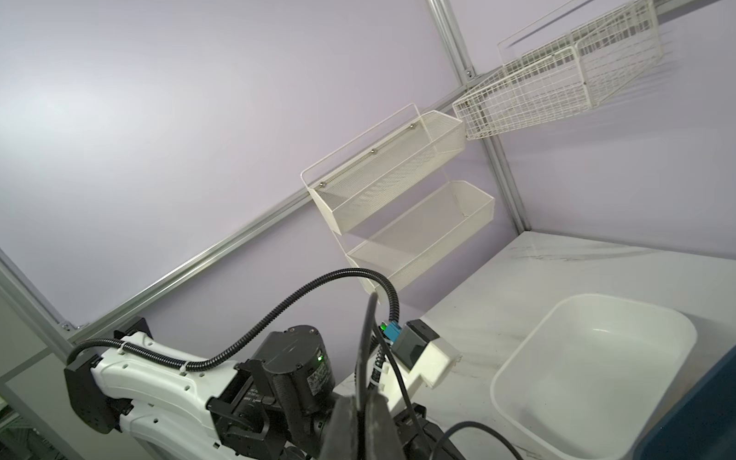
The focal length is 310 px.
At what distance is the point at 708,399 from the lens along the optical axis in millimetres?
328

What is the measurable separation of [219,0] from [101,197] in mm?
421

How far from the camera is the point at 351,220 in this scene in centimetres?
60.5

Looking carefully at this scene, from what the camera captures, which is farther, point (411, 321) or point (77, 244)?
point (77, 244)

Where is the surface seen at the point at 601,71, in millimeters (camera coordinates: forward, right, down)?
(531, 388, -246)

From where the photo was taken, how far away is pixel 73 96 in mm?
537

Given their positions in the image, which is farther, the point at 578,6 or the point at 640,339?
the point at 578,6

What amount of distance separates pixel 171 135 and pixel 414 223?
552mm

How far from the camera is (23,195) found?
20.71 inches

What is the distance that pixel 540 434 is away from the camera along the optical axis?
1.384 feet

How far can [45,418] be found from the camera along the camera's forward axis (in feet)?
2.376

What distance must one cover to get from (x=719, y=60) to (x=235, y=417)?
723mm

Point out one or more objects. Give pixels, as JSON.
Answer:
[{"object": "black strand", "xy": [362, 349]}]

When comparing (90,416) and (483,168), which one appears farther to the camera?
(483,168)

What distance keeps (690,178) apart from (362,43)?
65.1 centimetres

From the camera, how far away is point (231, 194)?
0.645 meters

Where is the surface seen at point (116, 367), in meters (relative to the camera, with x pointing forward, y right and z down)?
(0.364, -0.306, 0.157)

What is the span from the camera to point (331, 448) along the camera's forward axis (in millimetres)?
71
